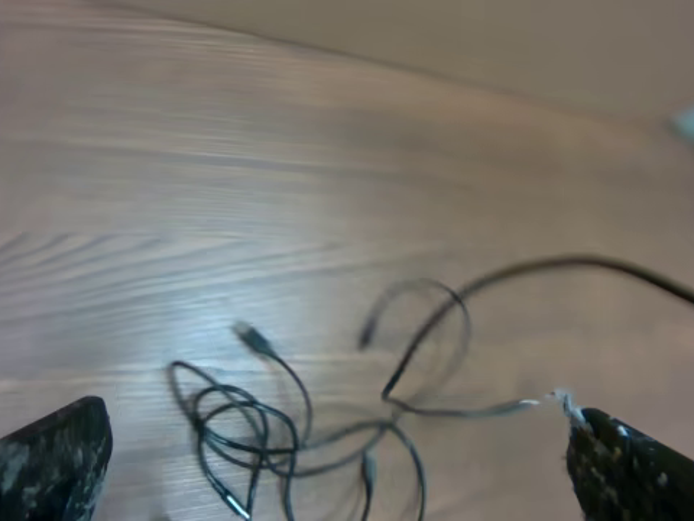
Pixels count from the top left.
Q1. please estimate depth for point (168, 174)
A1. 18.6 in

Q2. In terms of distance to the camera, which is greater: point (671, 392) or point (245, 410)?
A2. point (671, 392)

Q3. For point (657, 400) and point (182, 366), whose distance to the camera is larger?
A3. point (657, 400)

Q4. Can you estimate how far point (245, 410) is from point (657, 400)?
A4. 23.9 in

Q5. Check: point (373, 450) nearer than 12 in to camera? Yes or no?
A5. no

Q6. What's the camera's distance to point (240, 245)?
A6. 19.1 in

